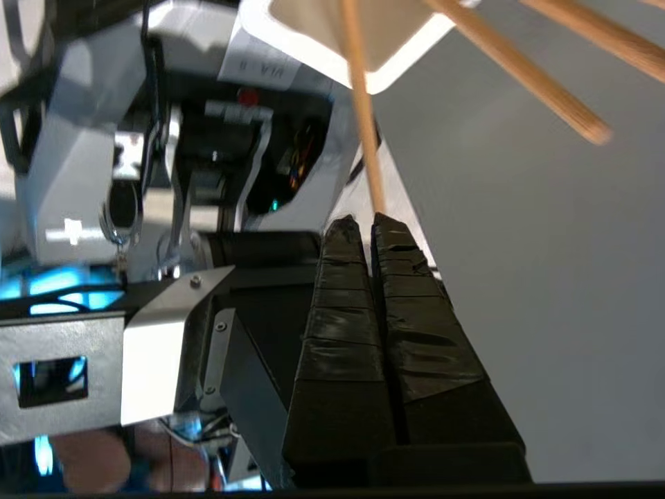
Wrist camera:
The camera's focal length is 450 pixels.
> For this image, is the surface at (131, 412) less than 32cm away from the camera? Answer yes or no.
no
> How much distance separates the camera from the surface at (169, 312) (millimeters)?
Somewhere near 394mm.
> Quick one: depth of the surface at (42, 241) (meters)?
I'd say 0.755m.
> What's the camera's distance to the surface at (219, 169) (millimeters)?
Roughly 787mm from the viewpoint.
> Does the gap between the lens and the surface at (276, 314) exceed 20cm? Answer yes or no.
yes
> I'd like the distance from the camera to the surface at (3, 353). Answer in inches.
13.6in from the camera.
